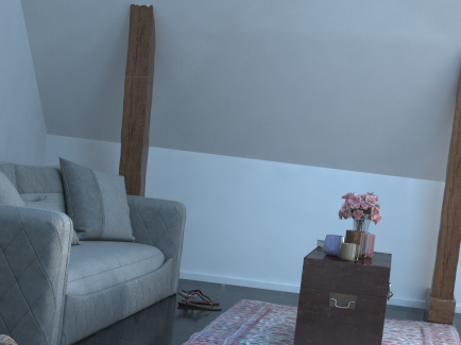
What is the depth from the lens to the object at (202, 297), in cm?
591.3
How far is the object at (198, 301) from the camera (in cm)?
575.5
